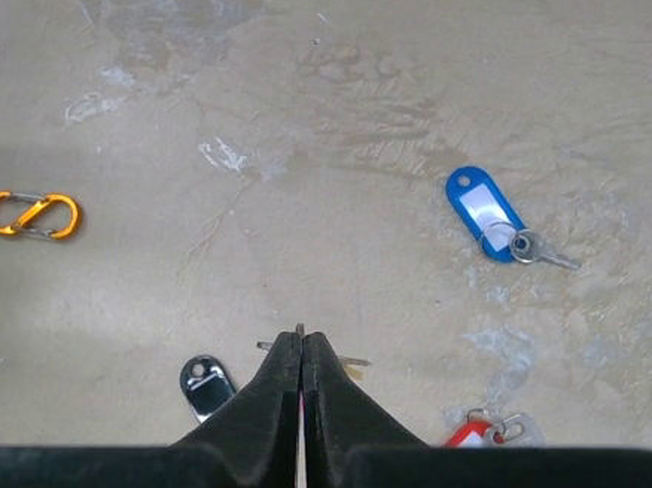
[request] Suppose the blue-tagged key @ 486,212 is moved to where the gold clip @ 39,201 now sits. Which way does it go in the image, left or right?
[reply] Left
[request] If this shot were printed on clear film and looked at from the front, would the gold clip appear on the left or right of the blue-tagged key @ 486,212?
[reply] Left
